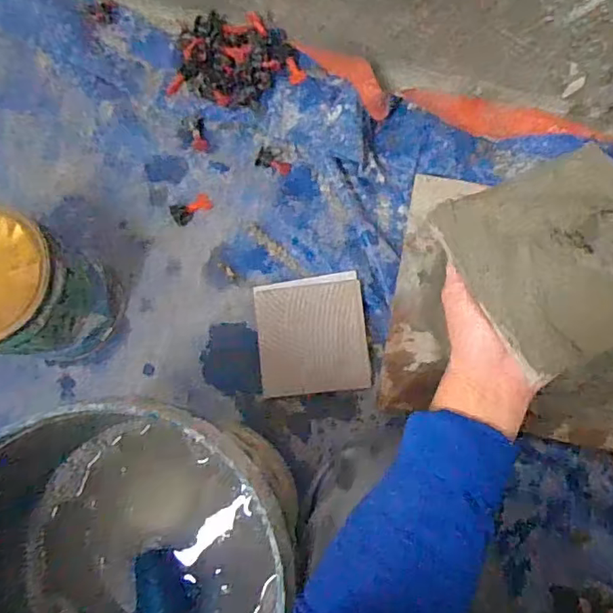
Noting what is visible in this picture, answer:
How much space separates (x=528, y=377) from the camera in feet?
1.14

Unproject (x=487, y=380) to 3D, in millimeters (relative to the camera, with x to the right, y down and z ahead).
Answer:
(130, 53, 370)

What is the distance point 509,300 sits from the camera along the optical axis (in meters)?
0.35

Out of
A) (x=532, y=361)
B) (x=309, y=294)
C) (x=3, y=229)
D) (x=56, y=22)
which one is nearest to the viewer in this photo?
(x=532, y=361)

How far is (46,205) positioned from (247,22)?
39.3 centimetres

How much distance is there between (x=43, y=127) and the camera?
2.793 ft

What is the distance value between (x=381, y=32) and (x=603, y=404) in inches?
22.79

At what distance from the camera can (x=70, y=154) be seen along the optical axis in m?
0.84

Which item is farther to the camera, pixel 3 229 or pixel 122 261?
pixel 122 261

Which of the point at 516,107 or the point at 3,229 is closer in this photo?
the point at 3,229

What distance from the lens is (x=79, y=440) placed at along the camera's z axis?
1.869 feet

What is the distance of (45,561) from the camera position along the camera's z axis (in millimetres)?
553

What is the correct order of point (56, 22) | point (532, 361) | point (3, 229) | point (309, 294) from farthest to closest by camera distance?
point (56, 22)
point (309, 294)
point (3, 229)
point (532, 361)

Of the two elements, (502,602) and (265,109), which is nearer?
(502,602)

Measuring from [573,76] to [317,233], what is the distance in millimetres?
401

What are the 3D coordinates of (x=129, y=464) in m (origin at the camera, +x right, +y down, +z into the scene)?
(-0.194, 0.176, 0.602)

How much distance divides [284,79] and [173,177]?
219mm

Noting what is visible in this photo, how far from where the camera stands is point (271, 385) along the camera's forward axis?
2.434 feet

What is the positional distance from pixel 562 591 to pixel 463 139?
626 millimetres

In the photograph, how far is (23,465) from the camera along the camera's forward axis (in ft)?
1.71

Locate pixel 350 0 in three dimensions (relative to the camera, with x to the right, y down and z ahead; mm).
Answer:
(59, -395, 700)

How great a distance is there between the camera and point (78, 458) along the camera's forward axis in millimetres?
571

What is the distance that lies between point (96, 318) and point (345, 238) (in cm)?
36.1
